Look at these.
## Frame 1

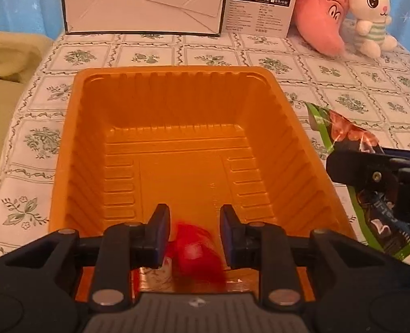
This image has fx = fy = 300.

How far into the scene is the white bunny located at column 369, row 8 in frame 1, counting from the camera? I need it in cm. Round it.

45 centimetres.

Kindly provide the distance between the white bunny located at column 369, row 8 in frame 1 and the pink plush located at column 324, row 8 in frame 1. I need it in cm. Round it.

10 centimetres.

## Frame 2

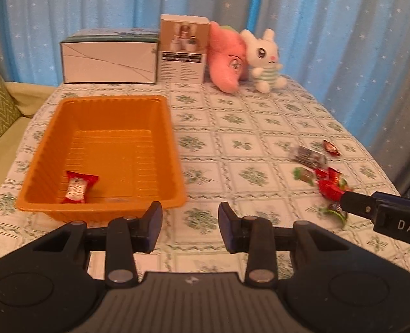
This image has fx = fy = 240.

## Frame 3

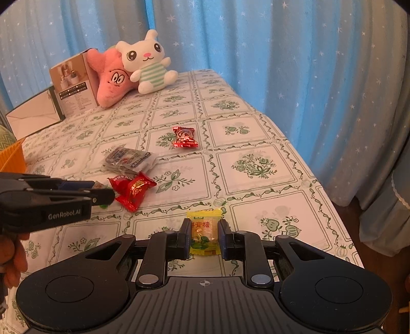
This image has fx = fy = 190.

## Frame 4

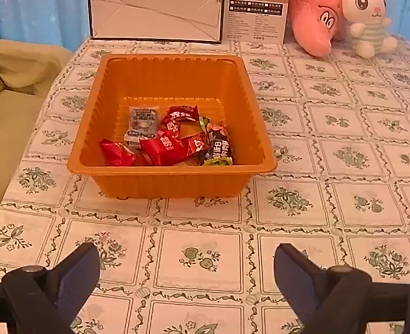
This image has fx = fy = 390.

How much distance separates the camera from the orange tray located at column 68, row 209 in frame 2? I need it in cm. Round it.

24 centimetres.

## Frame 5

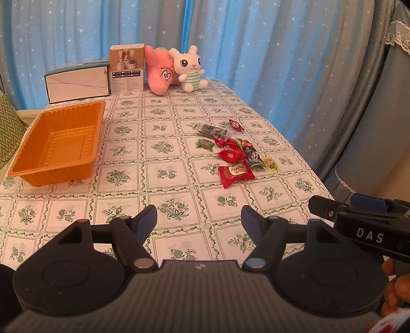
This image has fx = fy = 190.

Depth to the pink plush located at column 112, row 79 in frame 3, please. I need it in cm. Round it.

45 centimetres.

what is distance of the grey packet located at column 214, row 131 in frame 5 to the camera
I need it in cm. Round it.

49 centimetres.

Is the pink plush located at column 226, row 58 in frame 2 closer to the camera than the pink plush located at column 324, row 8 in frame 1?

No.

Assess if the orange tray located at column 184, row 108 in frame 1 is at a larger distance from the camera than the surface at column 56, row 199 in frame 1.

Yes.

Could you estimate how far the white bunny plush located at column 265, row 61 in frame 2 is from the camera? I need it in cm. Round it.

62 centimetres.

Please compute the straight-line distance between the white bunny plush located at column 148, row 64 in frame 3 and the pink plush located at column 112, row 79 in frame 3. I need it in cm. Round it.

12 centimetres.

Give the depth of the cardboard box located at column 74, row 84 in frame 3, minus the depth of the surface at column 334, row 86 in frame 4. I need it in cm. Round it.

-24 centimetres.

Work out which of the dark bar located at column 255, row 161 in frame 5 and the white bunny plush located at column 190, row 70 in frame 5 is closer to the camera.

The dark bar.

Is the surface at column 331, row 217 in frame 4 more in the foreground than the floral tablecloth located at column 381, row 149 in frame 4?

Yes.

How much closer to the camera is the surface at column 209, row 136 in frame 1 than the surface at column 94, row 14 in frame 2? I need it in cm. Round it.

43 centimetres.

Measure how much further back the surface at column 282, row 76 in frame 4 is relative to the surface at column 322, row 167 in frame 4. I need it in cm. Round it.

18 centimetres.

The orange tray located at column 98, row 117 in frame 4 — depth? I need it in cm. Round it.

47 centimetres.

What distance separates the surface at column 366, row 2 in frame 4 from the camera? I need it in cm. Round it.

71 centimetres.

